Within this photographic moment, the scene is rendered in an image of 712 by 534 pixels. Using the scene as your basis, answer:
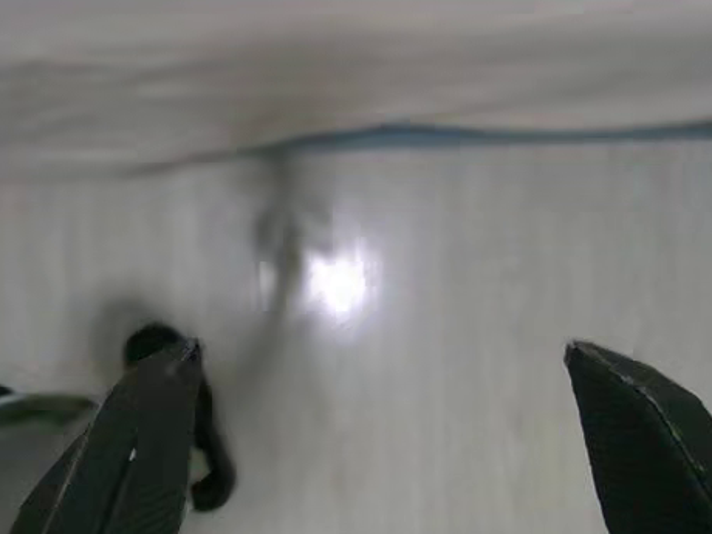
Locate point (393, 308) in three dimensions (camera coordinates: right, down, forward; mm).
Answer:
(37, 41, 623)

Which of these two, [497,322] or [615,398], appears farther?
[497,322]

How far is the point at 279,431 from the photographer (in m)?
0.616

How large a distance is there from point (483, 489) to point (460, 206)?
294 mm

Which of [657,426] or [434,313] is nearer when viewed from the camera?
[657,426]

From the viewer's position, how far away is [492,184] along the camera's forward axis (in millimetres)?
629

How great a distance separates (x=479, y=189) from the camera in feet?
2.059

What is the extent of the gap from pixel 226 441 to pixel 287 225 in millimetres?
221

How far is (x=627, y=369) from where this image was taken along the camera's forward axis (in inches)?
3.71

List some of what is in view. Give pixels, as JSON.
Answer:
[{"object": "dark cable", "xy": [87, 410]}]

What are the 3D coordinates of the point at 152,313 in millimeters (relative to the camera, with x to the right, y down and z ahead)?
(-192, 43, 582)

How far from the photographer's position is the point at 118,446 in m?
0.079

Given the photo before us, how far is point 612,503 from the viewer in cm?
10.8

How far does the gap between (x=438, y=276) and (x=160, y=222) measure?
0.900 feet

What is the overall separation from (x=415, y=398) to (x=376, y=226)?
178mm

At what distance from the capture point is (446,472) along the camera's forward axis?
64.3cm

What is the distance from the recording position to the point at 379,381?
627mm
